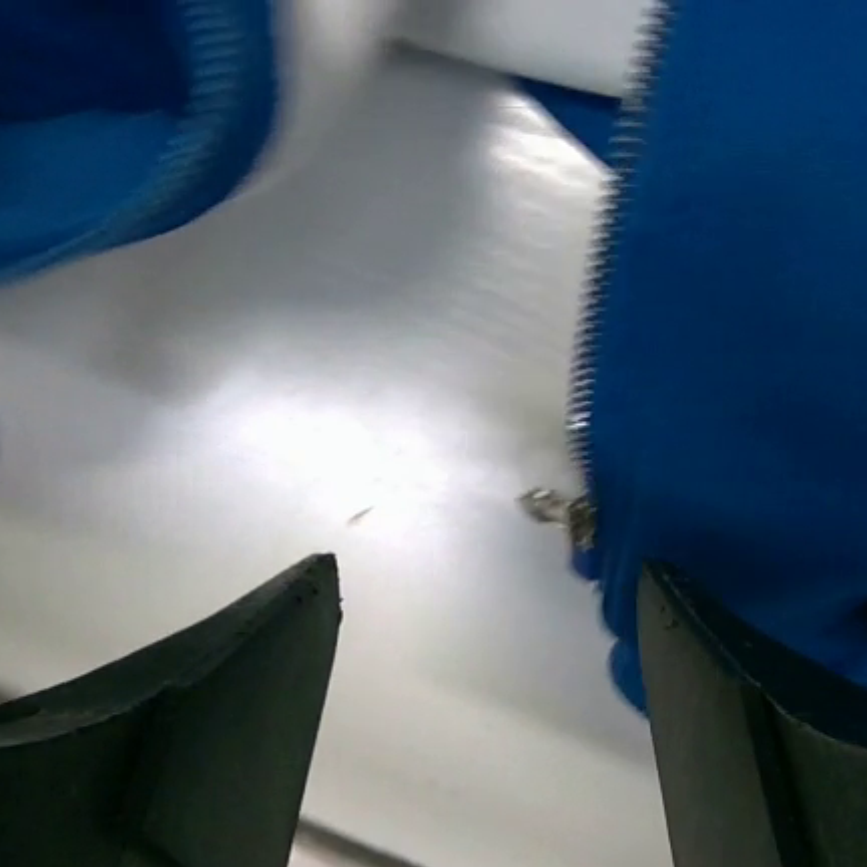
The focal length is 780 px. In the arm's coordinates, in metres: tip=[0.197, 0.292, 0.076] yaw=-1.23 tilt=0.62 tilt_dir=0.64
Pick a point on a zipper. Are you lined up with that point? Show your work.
Zipper: pixel (548, 506)
Where the gripper would land if it went straight down: (531, 489)
Gap right in the picture ~ 0.005 m
Gap up in the picture ~ -0.005 m
Picture right, in the arm's axes = (cos(yaw), sin(yaw)) = (cos(-1.23), sin(-1.23)) = (0.334, -0.942)
Picture up, in the arm's axes = (-sin(yaw), cos(yaw)) = (0.942, 0.334)
Move = gap right * picture right + gap up * picture up = 0.005 * (0.334, -0.942) + (-0.005) * (0.942, 0.334) = (-0.003, -0.006) m
Goal = tip + move = (0.197, 0.292) + (-0.003, -0.006) = (0.194, 0.286) m
Distance to move = sqrt((-0.003)**2 + (-0.006)**2) = 0.007 m
Lined up (within 0.02 m)? 0.007 < 0.02, so yes
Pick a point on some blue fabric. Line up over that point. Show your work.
Blue fabric: pixel (865, 402)
Where the gripper would land if it went straight down: (531, 489)
Gap right in the picture ~ 0.072 m
Gap up in the picture ~ 0.033 m
Picture right, in the arm's axes = (cos(yaw), sin(yaw)) = (cos(-1.23), sin(-1.23)) = (0.334, -0.942)
Picture up, in the arm's axes = (-sin(yaw), cos(yaw)) = (0.942, 0.334)
Move = gap right * picture right + gap up * picture up = 0.072 * (0.334, -0.942) + 0.033 * (0.942, 0.334) = (0.055, -0.057) m
Goal = tip + move = (0.197, 0.292) + (0.055, -0.057) = (0.252, 0.235) m
Distance to move = sqrt(0.055**2 + (-0.057)**2) = 0.079 m
Lined up to begin with (within 0.02 m)? 0.079 >= 0.02, so no
